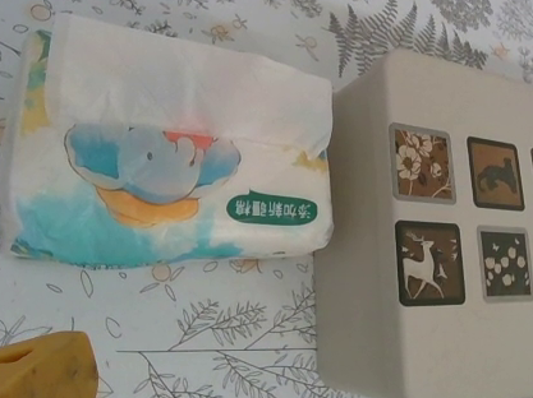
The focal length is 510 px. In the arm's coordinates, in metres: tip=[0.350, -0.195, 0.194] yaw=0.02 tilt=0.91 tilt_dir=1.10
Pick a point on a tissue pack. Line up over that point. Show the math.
Tissue pack: at (165, 167)
Where the gripper would land: (144, 347)
Error right in the picture ~ -0.010 m (measured in the arm's xy plane; from this camera angle, the point appears right of the landing spot)
Error up in the picture ~ 0.073 m
Picture right, in the arm's axes = (cos(yaw), sin(yaw)) = (cos(0.02), sin(0.02)) = (1.000, 0.020)
Picture up, in the arm's axes = (-sin(yaw), cos(yaw)) = (-0.020, 1.000)
Move = error right * picture right + error up * picture up = -0.010 * (1.000, 0.020) + 0.073 * (-0.020, 1.000) = (-0.011, 0.073) m
Target = tip + move = (0.350, -0.195) + (-0.011, 0.073) = (0.339, -0.122) m
Distance to move = sqrt((-0.011)**2 + 0.073**2) = 0.074 m
Lined up before the move (within 0.02 m)? 0.074 >= 0.02, so no
